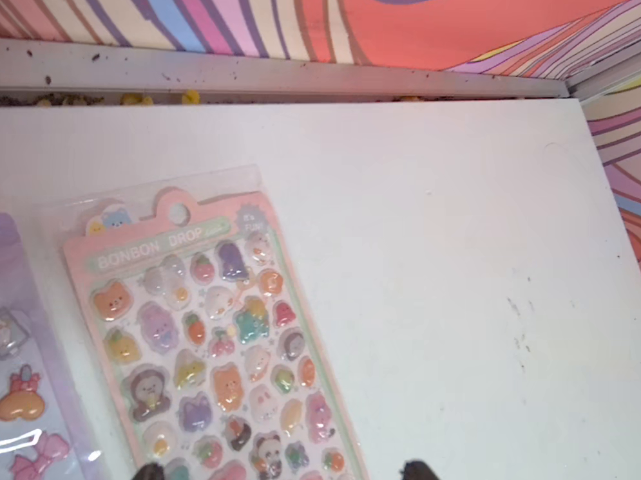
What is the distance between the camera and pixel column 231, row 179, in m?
Depth: 0.197 m.
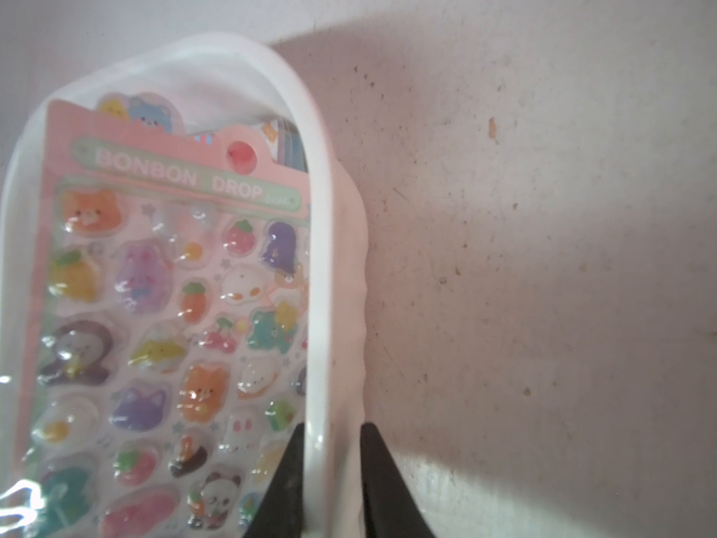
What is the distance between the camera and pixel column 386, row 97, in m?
Depth: 0.131 m.
